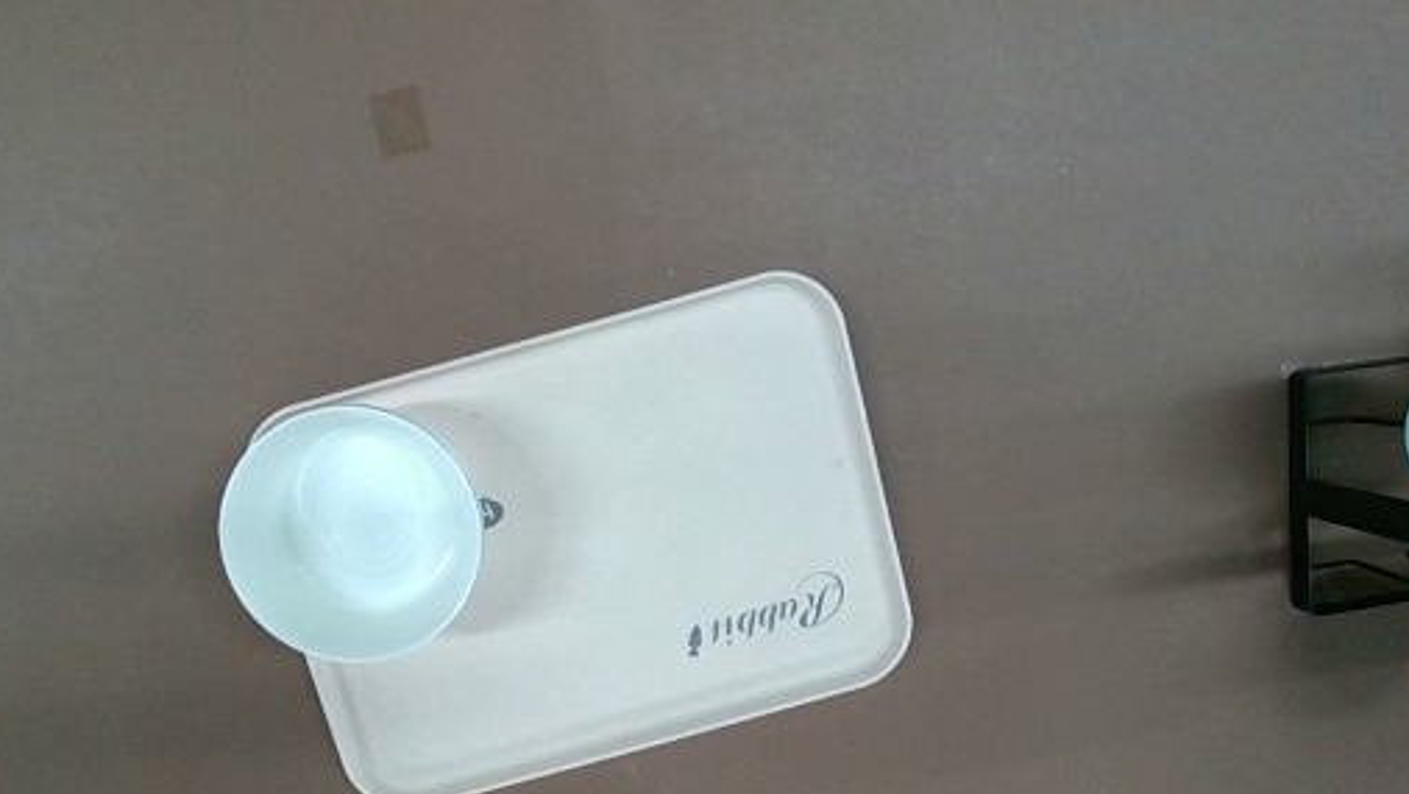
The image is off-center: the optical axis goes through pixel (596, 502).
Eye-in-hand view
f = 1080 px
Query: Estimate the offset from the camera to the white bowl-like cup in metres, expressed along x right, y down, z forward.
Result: (-0.120, 0.014, 0.530)
